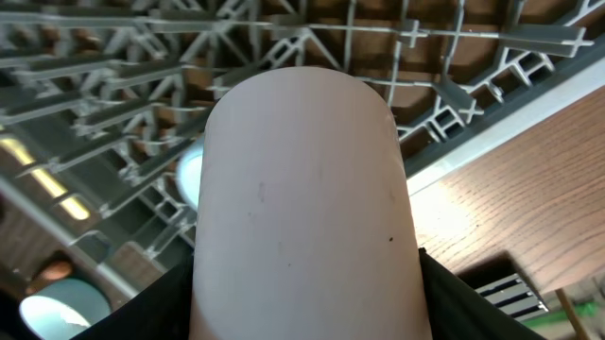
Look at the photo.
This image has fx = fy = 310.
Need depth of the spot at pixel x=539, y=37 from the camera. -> 17.8 cm.
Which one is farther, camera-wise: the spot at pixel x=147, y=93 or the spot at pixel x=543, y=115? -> The spot at pixel x=147, y=93.
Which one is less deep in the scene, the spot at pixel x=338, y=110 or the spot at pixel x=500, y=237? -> The spot at pixel x=338, y=110.
